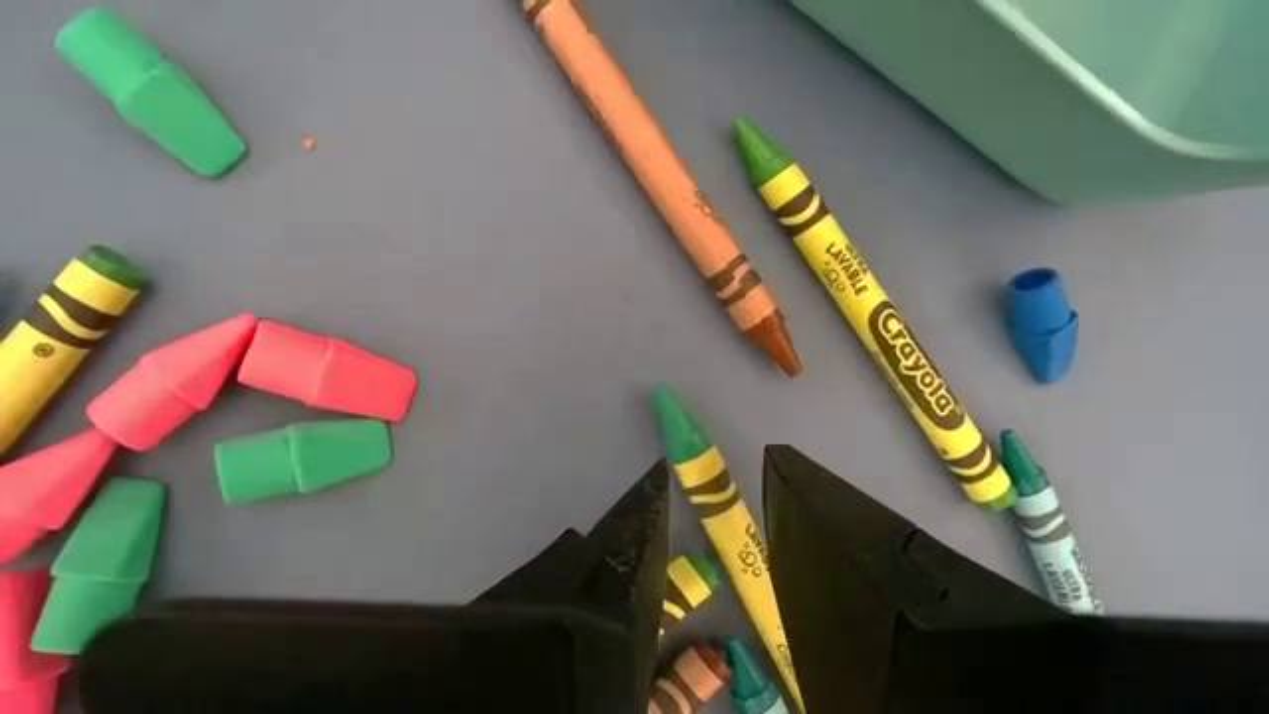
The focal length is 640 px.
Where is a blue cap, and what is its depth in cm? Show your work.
Location: (1041, 324)
Edge pixels: (1022, 271), (1063, 375)
Size in the image = √((1063 - 1022)² + (375 - 271)²) = 112 px
Actual size ≈ 2.4 cm
Depth = focal length × actual size / size in the image = 640 × 2.4 / 112 = 13.7 cm
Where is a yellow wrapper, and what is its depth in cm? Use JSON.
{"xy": [740, 540], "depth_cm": 11.7}
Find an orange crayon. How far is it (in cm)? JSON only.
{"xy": [665, 189], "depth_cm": 11.5}
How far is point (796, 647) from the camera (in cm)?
8.4
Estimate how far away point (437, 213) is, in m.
0.111
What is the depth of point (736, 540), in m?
0.117
